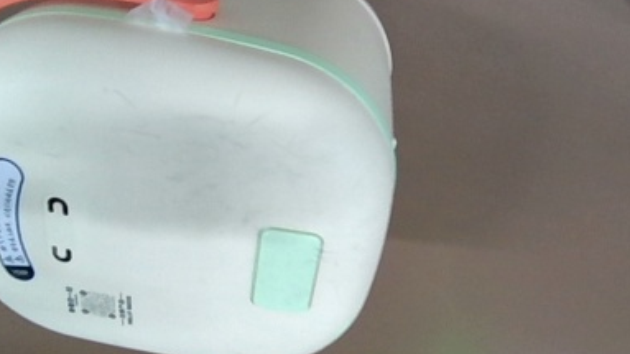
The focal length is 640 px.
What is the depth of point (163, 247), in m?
0.260
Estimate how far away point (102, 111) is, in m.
0.230
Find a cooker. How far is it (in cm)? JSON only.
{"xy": [155, 178], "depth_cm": 24.2}
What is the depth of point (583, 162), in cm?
43.9
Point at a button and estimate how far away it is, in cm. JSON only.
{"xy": [287, 270], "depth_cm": 26.3}
